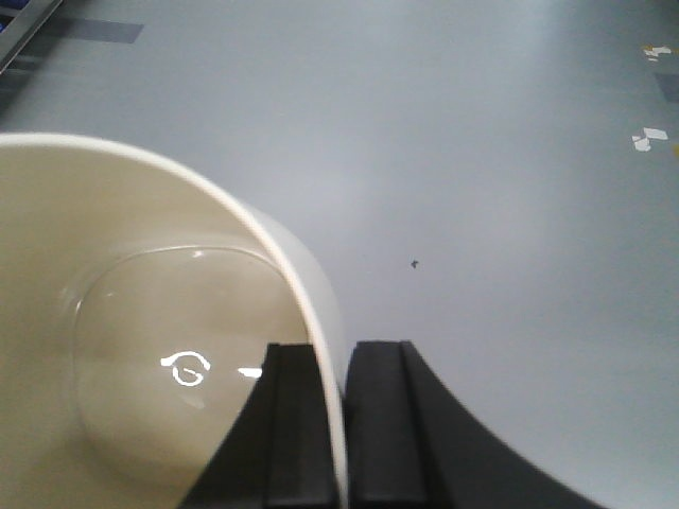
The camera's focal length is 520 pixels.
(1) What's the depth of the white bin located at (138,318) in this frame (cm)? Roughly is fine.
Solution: Maybe 17 centimetres.
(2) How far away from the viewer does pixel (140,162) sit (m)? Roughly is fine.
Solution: Maybe 0.12 metres.
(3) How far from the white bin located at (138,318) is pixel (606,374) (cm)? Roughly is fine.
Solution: About 121 centimetres, straight-line.
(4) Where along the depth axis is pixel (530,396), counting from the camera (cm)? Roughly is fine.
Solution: 113 centimetres from the camera.
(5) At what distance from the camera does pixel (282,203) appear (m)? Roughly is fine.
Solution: Estimated at 1.48 metres.
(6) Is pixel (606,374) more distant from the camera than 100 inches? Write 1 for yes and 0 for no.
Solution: 0
